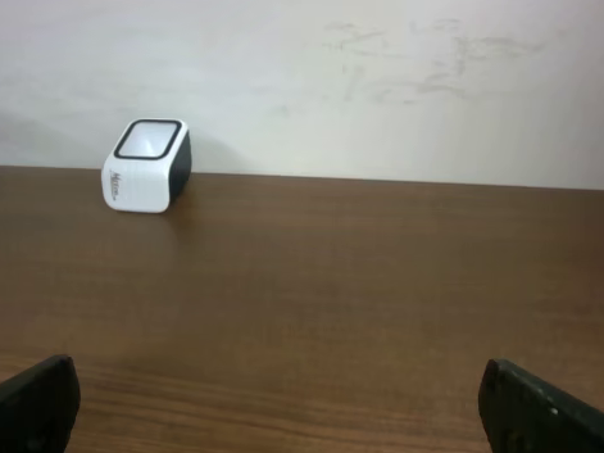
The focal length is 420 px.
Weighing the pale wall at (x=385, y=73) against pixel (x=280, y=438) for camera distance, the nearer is pixel (x=280, y=438).
